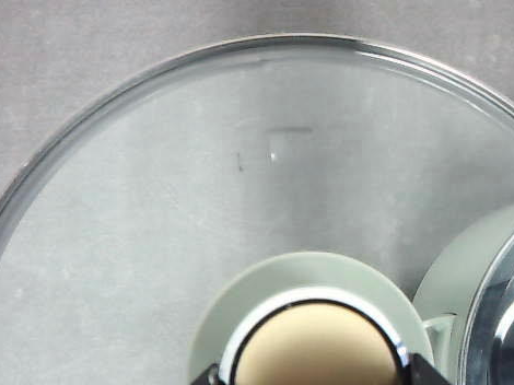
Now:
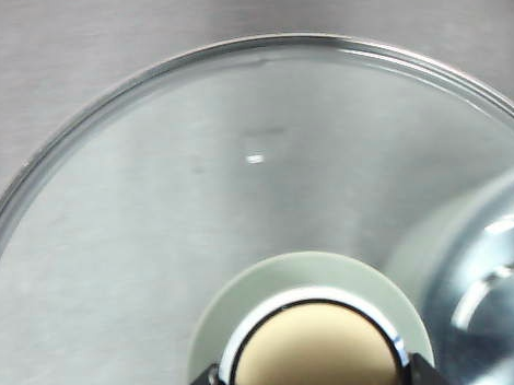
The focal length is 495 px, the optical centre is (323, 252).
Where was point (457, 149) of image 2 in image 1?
[499, 161]
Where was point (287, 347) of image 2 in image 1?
moved
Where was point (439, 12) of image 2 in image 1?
[488, 24]
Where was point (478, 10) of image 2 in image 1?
out of view
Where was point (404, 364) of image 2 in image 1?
on the gripper
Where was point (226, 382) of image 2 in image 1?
on the gripper
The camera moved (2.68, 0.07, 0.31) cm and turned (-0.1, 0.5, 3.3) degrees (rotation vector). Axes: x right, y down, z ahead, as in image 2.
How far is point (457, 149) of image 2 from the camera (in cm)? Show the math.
Same point in image 1: (499, 161)
Lens distortion: small
With the camera's turn undone = (499, 161) rotated by (0.1, -0.5, -3.3) degrees = (489, 151)
Parallax in x = 489 - 457 = 32 px
Pixels from centre = 489 - 323 = 166 px
Depth = (focal length · move right - pixels from centre · move ahead) / parallax = (495 · 2.68 - 166 · 0.31) / 32 = (1326.6 - 51.46) / 32 = 1275.14 / 32 = 39.8 cm
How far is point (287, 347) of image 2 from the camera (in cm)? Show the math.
Same point in image 1: it moved, so can't triangulate
Depth ≈ 10.9 cm
